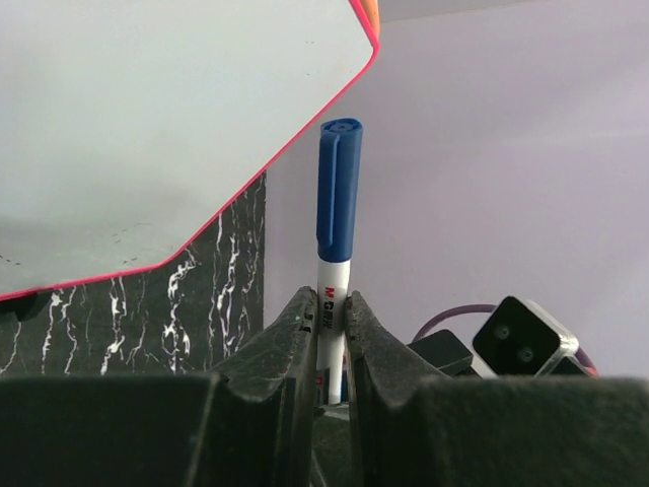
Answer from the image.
Seen from the camera, the blue cap @ x=340, y=193 lies at a depth of 12.5 centimeters.
Between the spot at pixel x=95, y=421 and the spot at pixel x=146, y=336, the one that lies farther from the camera is the spot at pixel x=146, y=336.
Judging by eye, the spot at pixel x=85, y=139 is 22.2 centimeters from the camera.
Of the two, the spot at pixel x=555, y=62 and the spot at pixel x=207, y=65, the farther is the spot at pixel x=555, y=62.
